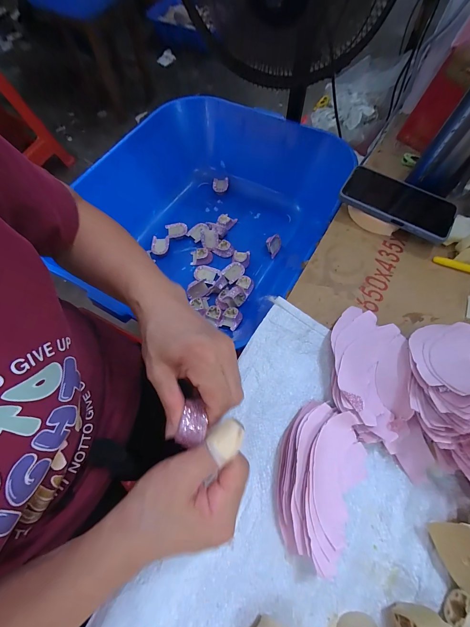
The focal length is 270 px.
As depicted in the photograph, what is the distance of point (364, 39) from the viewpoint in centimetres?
43.5

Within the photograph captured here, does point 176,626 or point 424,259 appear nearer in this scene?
point 176,626

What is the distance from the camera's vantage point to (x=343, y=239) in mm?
412

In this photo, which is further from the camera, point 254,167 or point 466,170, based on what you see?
point 254,167

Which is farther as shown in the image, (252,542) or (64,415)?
(252,542)

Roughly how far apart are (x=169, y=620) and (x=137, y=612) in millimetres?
31

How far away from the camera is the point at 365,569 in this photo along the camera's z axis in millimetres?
260

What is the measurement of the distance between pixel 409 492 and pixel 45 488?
352mm

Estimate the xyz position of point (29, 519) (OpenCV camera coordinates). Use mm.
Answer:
(-177, 177, 230)

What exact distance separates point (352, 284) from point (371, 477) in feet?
0.788

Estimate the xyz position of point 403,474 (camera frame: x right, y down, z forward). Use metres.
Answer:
(0.182, 0.173, 0.288)

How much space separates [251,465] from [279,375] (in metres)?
0.106

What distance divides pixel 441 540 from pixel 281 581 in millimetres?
156

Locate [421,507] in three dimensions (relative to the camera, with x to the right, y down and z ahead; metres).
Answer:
(0.192, 0.199, 0.274)

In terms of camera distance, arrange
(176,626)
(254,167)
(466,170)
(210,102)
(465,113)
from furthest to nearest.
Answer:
1. (254,167)
2. (210,102)
3. (466,170)
4. (465,113)
5. (176,626)

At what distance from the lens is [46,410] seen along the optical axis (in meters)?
0.193

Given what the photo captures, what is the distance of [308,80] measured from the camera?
510mm

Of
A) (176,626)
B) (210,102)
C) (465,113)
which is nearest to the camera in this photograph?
(176,626)

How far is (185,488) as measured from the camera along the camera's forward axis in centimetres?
19.1

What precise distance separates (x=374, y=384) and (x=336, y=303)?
11.5 centimetres

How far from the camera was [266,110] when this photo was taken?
2.153ft

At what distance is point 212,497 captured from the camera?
0.193m

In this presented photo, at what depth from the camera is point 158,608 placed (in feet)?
0.816
